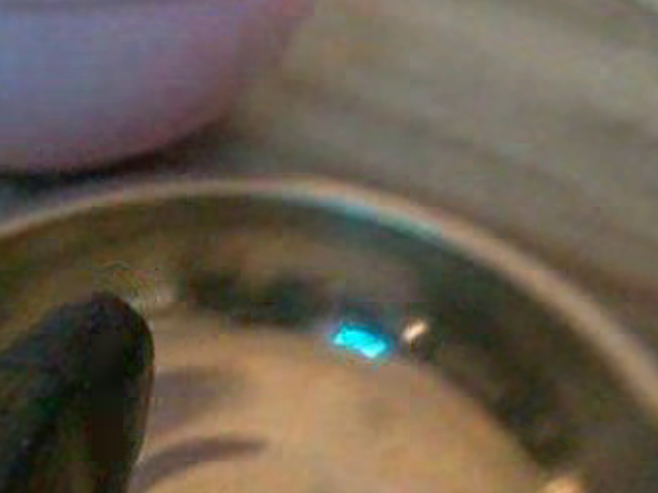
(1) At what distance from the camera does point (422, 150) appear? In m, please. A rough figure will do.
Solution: 0.21 meters.
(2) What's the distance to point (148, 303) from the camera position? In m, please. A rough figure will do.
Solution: 0.15 meters.
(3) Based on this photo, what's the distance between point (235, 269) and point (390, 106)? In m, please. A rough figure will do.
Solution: 0.09 meters.
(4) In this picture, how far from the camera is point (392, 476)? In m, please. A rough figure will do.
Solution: 0.14 meters.
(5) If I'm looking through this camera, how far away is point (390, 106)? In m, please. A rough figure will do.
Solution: 0.22 meters.
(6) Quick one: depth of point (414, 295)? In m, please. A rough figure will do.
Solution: 0.16 meters.
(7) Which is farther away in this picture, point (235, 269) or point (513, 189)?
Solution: Point (513, 189).
